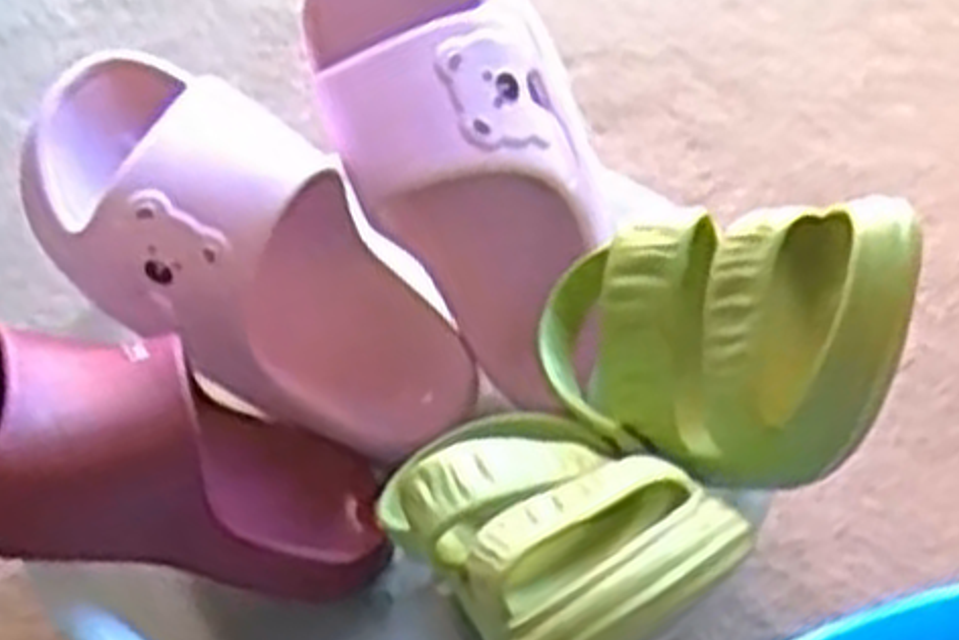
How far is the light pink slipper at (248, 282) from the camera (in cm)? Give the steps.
Edge pixels: (38, 106), (473, 411)
True size across the view ≈ 24.9 cm
Size in pixels = √((473 − 38)² + (411 − 106)²) = 531 px
Focal length ≈ 1540 px
Depth = focal length × true size / size in pixels = 1540 × 24.9 / 531 = 72.2 cm
